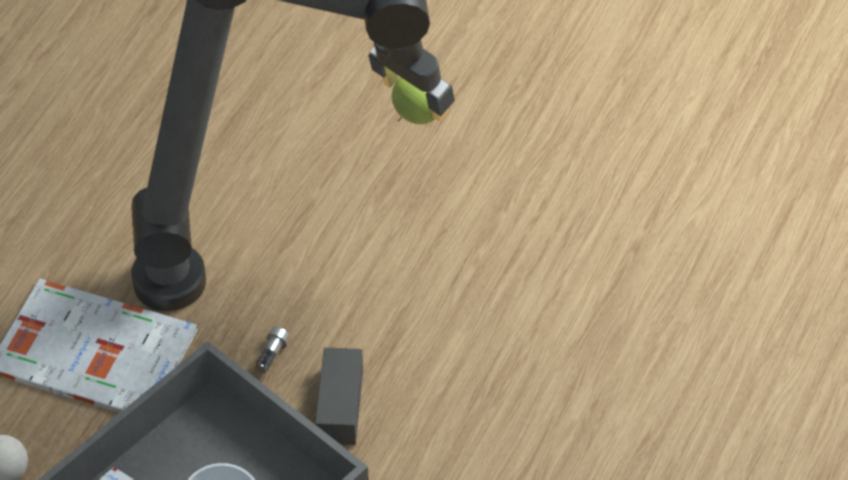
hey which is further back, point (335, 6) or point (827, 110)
Point (827, 110) lies farther out.

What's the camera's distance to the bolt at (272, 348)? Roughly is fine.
Roughly 11 feet.

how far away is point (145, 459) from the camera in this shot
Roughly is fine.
11 feet, roughly.

